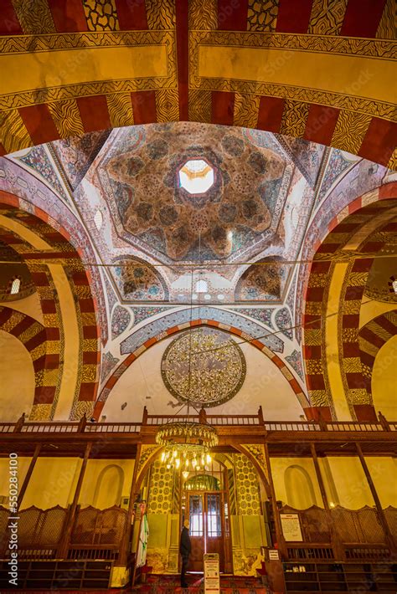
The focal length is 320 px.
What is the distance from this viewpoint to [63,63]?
320 cm

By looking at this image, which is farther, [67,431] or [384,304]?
[384,304]

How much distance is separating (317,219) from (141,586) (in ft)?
26.8

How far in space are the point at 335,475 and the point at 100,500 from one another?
561cm

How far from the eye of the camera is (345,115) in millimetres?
3492

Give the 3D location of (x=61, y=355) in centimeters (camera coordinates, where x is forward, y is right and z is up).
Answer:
(870, -378, -163)

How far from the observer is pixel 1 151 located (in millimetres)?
3508

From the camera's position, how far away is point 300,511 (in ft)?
20.8

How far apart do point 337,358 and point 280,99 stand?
22.6 feet

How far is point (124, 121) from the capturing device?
3818 mm

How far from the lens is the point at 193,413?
8930 mm

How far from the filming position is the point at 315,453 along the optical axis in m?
6.84

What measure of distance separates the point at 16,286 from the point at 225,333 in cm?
640

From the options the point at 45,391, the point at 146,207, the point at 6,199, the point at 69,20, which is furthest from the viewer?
the point at 146,207

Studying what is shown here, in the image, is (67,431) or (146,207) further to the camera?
(146,207)

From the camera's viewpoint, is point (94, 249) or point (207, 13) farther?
point (94, 249)

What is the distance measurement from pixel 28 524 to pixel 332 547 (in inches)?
230

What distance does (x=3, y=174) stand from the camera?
528 centimetres

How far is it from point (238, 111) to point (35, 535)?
26.4 feet

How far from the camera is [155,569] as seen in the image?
732 centimetres

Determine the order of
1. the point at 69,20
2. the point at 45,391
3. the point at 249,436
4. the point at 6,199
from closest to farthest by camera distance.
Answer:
the point at 69,20 → the point at 6,199 → the point at 249,436 → the point at 45,391

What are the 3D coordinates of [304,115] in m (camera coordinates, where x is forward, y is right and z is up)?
(3.63, 1.22, 2.10)

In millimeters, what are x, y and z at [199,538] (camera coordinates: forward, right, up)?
(7875, 31, -6031)
